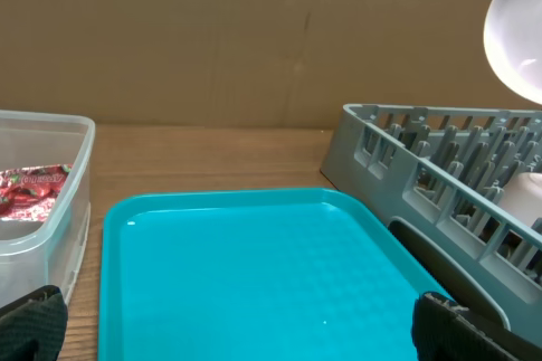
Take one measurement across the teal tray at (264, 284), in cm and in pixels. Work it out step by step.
Real size: about 31.1 cm
Edge pixels: (101, 283), (437, 283)
Size in the image = 437 - 101 = 336 px
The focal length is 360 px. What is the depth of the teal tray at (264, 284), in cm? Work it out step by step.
Depth = focal length * real size / size in the image = 360 * 31.1 / 336 = 33.3 cm
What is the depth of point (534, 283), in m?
0.281
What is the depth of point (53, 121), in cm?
33.1
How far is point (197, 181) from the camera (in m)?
0.476
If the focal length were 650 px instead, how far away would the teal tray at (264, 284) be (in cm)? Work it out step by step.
Depth = focal length * real size / size in the image = 650 * 31.1 / 336 = 60.2 cm
